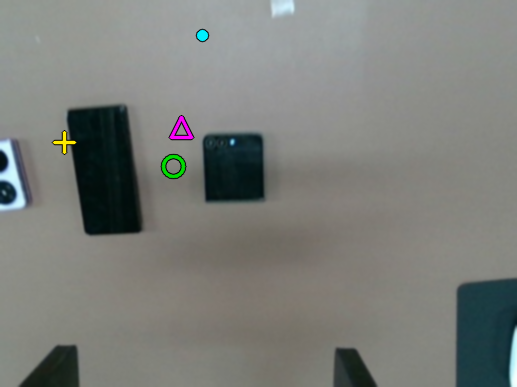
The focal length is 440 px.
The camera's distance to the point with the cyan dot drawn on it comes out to 481 mm.
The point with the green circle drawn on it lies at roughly 521 mm from the camera.
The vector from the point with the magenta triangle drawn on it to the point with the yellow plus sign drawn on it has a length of 146 mm.
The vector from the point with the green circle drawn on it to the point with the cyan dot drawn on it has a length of 156 mm.
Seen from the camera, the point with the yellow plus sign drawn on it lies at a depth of 513 mm.
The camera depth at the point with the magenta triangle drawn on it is 509 mm.
